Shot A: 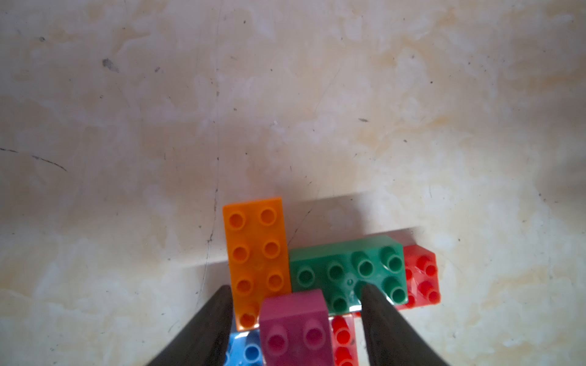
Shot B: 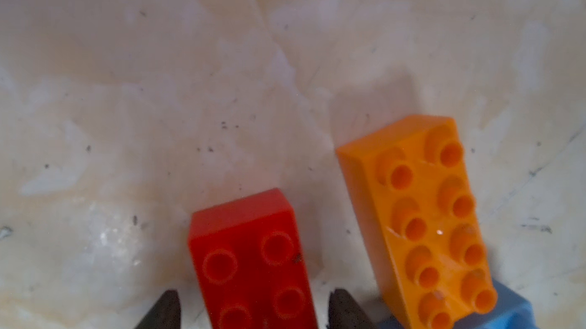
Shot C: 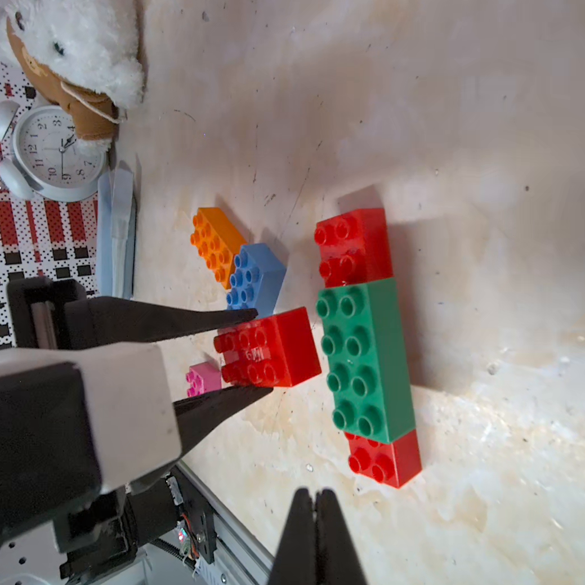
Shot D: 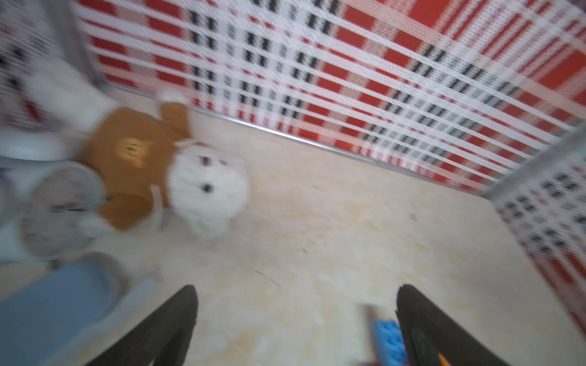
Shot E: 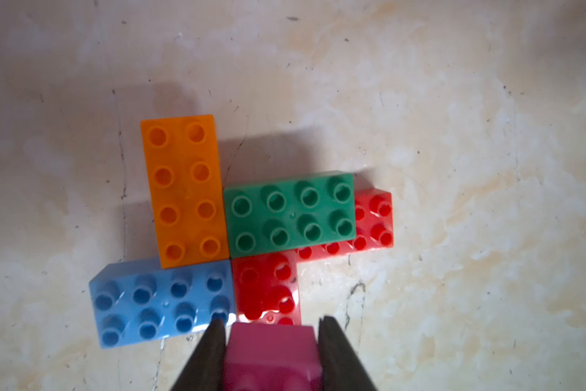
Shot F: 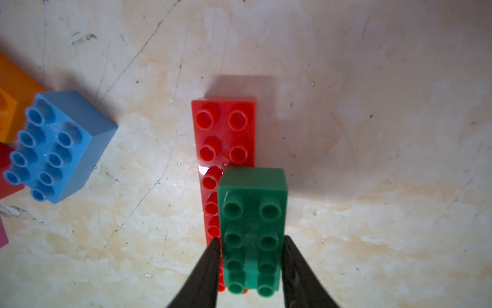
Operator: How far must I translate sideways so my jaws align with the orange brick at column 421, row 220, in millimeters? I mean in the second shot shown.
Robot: right: 51
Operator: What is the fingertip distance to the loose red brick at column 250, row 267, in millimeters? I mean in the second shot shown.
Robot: 25
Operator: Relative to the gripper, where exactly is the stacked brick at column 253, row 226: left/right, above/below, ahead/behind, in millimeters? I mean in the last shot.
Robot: right: 2; up: 20; back: 3
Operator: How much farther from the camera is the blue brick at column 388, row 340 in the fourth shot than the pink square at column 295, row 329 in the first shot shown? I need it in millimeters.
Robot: 187
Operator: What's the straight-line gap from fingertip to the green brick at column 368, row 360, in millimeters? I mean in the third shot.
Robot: 76
